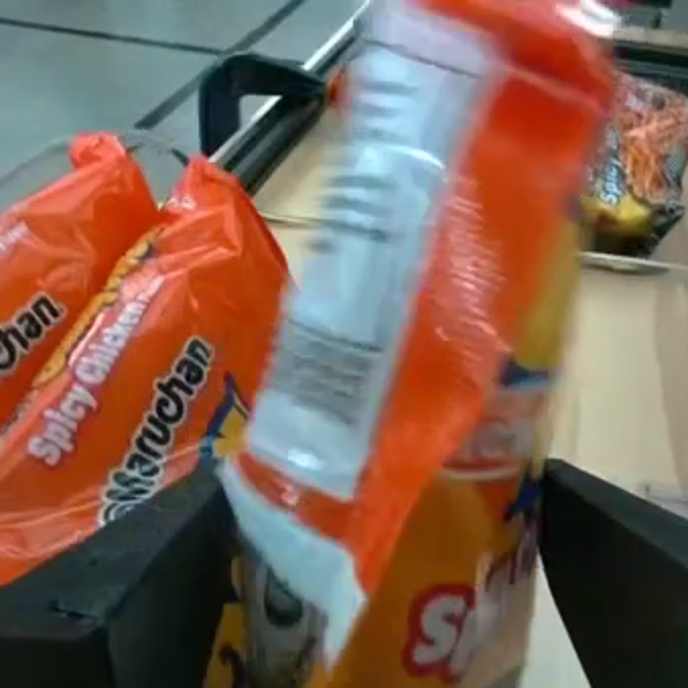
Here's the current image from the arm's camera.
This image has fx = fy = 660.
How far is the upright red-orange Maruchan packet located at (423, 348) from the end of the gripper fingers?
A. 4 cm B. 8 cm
A. 4 cm

